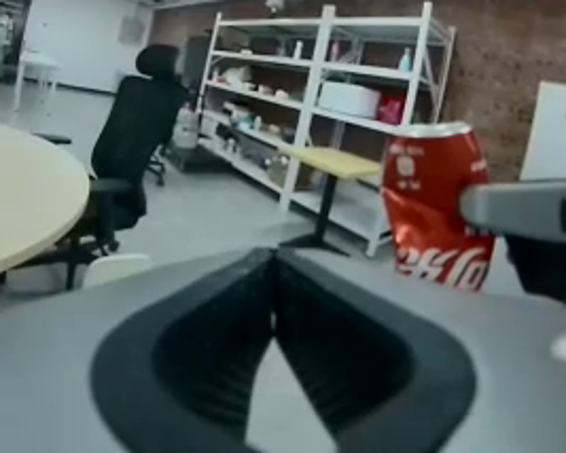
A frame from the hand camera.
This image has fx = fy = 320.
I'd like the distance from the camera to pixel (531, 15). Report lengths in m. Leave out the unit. 1.74
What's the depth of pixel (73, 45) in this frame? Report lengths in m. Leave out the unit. 4.27
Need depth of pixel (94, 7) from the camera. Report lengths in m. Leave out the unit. 4.08
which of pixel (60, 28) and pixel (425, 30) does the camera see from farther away pixel (60, 28)
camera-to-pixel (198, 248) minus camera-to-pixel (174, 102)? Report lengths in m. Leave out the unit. 0.81
